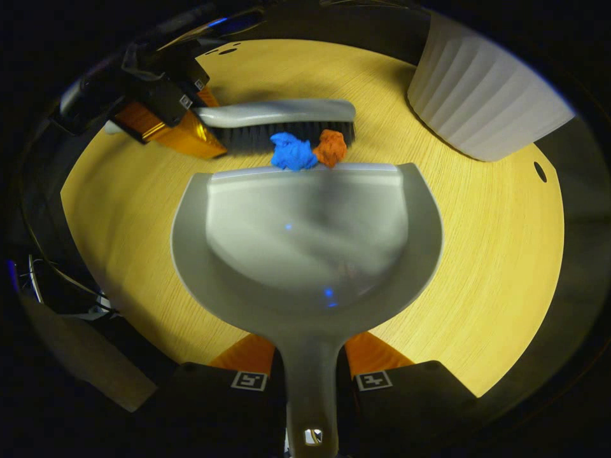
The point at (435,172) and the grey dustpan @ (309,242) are 19.2 centimetres apart.
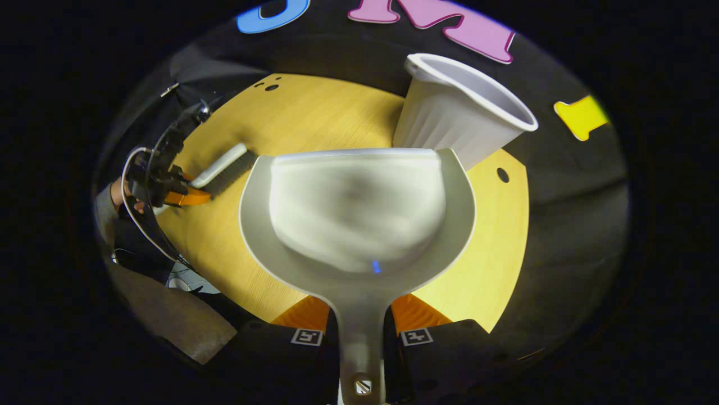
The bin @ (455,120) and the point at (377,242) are 21.7 centimetres apart.
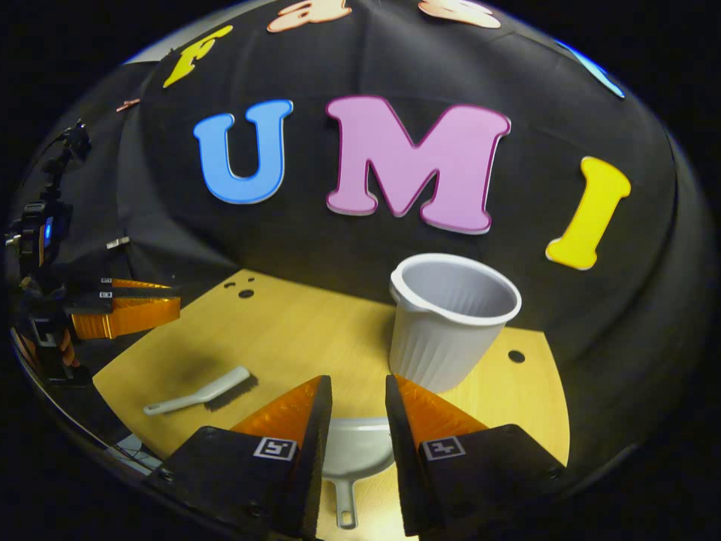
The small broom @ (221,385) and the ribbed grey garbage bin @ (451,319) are 39.9 centimetres apart.
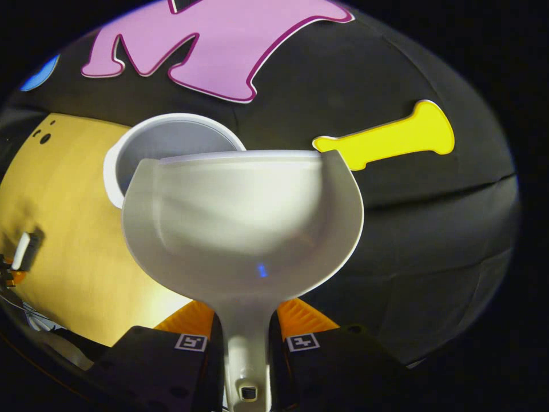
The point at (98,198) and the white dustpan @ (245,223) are 45.1 centimetres apart.
